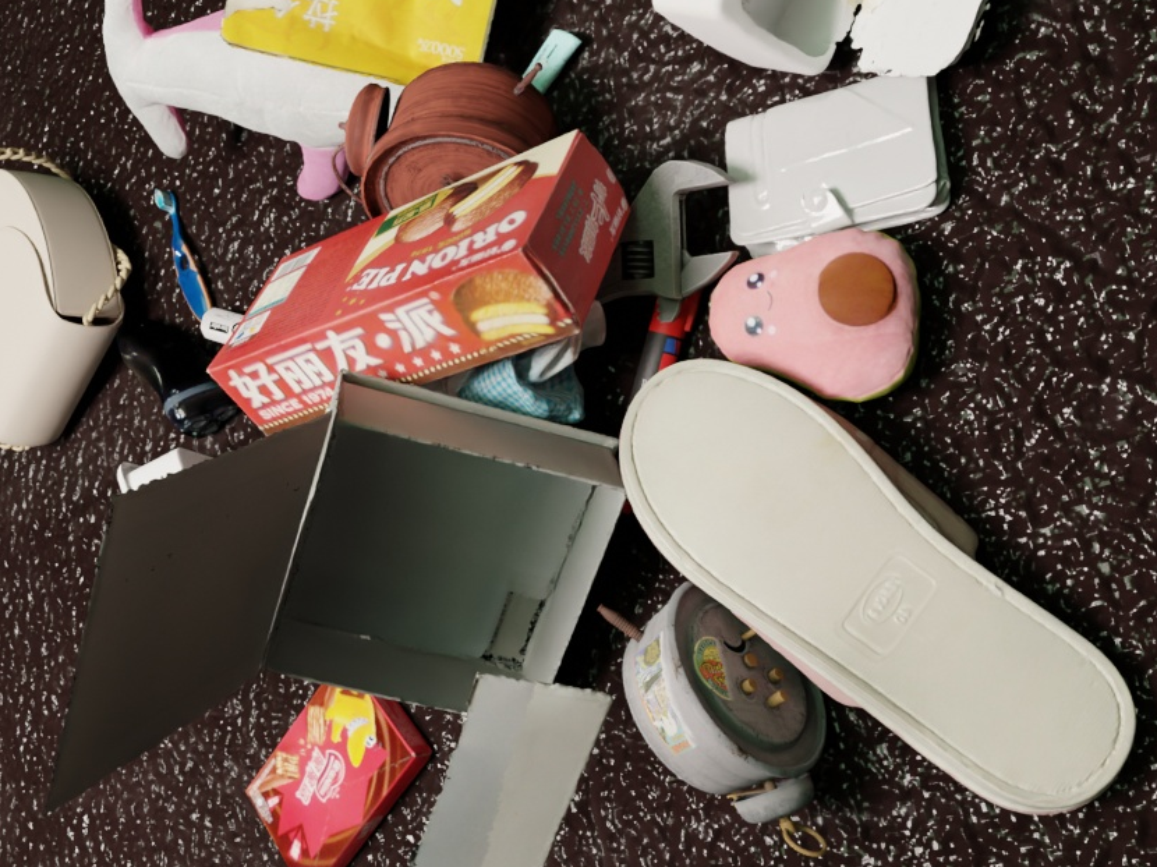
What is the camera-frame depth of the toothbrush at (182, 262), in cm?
101.5
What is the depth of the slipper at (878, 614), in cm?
61.1
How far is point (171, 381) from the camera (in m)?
0.958
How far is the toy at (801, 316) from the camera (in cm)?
65.5
